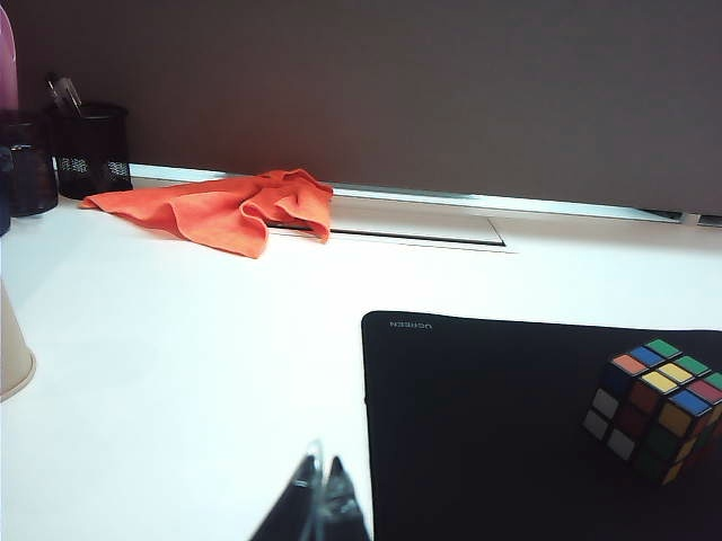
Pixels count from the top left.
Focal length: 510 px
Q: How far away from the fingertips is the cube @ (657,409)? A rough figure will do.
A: approximately 268 millimetres
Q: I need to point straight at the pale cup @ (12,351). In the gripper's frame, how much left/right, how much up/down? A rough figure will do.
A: 210 millimetres to the left, 114 millimetres down
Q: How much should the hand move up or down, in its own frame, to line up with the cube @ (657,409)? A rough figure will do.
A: 133 millimetres down
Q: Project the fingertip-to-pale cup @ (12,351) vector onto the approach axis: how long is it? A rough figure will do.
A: approximately 183 millimetres
